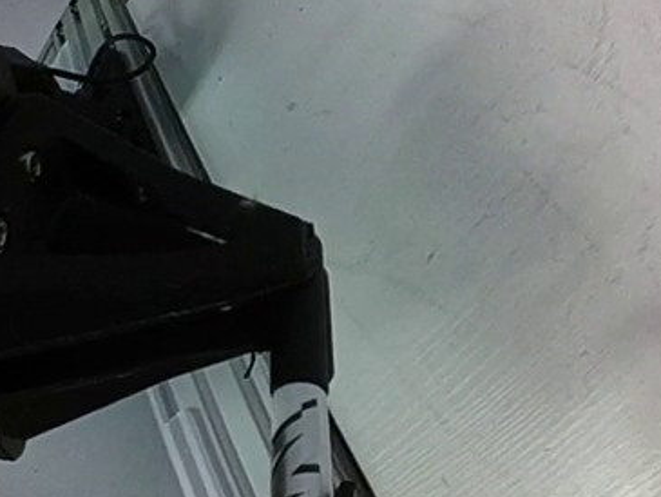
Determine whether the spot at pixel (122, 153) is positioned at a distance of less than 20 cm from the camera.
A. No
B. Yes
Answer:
B
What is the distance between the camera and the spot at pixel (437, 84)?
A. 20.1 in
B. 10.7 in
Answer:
B
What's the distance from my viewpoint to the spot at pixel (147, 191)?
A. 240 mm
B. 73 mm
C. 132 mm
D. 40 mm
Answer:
C
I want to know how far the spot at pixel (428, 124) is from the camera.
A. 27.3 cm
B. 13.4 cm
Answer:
A
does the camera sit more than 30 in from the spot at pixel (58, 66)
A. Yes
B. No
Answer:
B
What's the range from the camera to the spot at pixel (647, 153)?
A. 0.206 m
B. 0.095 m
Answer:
A
